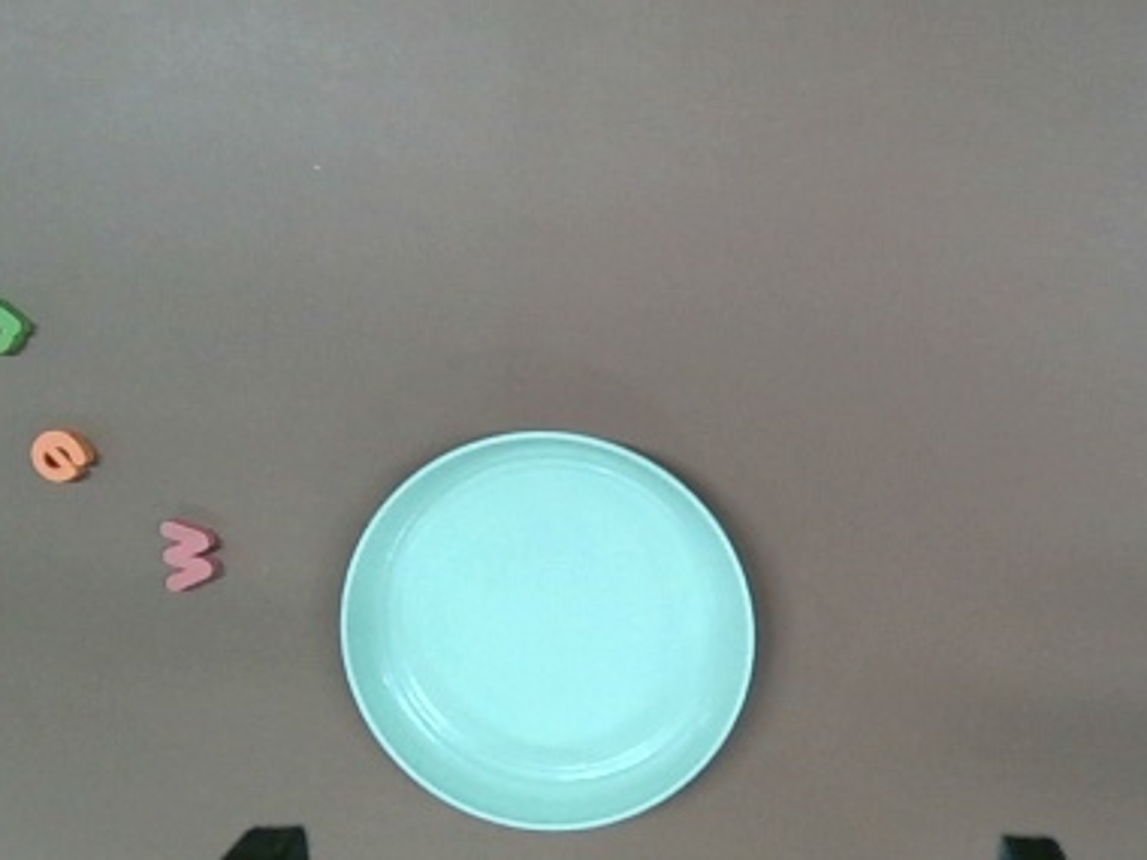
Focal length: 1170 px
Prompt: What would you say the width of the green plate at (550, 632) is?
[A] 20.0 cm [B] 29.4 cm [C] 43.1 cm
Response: A

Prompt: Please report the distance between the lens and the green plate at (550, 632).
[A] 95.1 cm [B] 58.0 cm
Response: B

